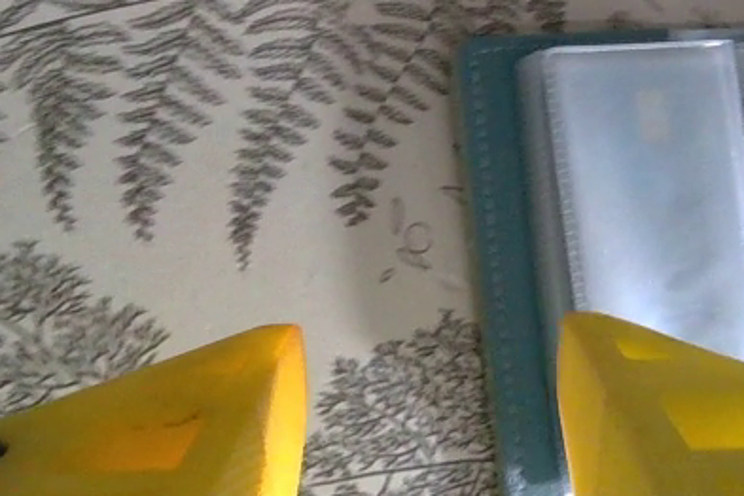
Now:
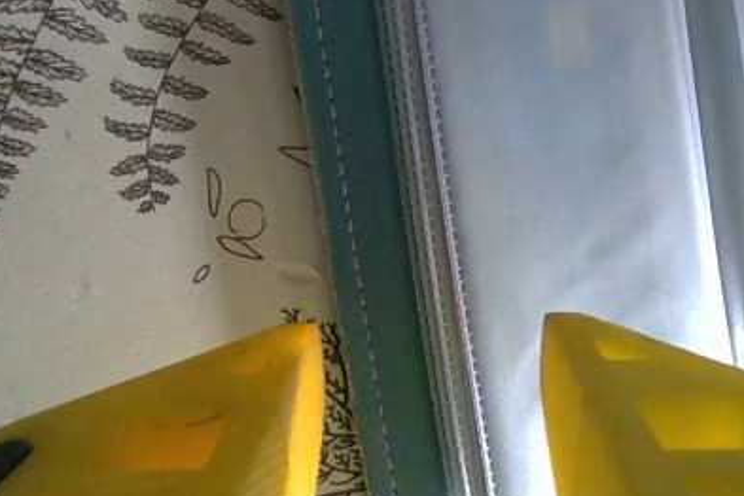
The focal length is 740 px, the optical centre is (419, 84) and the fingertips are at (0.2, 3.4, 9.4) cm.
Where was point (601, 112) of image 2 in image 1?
[676, 176]
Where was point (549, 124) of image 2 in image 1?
[638, 182]
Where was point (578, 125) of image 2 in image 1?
[659, 185]
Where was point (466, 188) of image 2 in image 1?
[576, 227]
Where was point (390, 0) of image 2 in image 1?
[526, 83]
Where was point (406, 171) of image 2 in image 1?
[533, 210]
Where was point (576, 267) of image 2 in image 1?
[656, 296]
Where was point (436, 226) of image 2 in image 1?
[553, 254]
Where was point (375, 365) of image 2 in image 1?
[507, 358]
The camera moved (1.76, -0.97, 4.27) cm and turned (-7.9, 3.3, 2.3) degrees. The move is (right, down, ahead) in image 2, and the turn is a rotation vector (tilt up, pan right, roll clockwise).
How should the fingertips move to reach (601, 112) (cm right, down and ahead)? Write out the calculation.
Same point in image 1: (676, 176)
Lens distortion: small
Corrected for the turn = (676, 176) rotated by (7.9, -3.3, -2.3) degrees = (629, 64)
Parallax in y = 64 - 112 = -48 px
Pixels from centre = 64 - 84 = -20 px
Depth = (focal length * move down - pixels from centre * move ahead) / parallax = (740 * (-0.97) - (-20) * 4.27) / (-48) = (-717.8 - (-85.4)) / (-48) = -632.4 / (-48) = 13.2 cm
Right of the camera = (x - centre x) * depth / focal length = (601 - 419) * 13.2 / 740 = 3.2 cm
Down from the camera = (y - centre y) * depth / focal length = (112 - 84) * 13.2 / 740 = 0.5 cm
From the fingertips = (right, down, depth) - fingertips = (3.2, 0.5, 13.2) - (0.2, 3.4, 9.4) = (3.0, -2.9, 3.8) cm
Between the fingers? no
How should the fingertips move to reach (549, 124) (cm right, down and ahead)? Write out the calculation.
Same point in image 1: (638, 182)
Lens distortion: small
Corrected for the turn = (638, 182) rotated by (7.9, -3.3, -2.3) degrees = (592, 71)
Parallax in y = 71 - 124 = -53 px
Pixels from centre = 71 - 84 = -13 px
Depth = (focal length * move down - pixels from centre * move ahead) / parallax = (740 * (-0.97) - (-13) * 4.27) / (-53) = (-717.8 - (-55.51)) / (-53) = -662.29 / (-53) = 12.5 cm
Right of the camera = (x - centre x) * depth / focal length = (549 - 419) * 12.5 / 740 = 2.2 cm
Down from the camera = (y - centre y) * depth / focal length = (124 - 84) * 12.5 / 740 = 0.7 cm
From the fingertips = (right, down, depth) - fingertips = (2.2, 0.7, 12.5) - (0.2, 3.4, 9.4) = (2.0, -2.7, 3.1) cm
Between the fingers? no
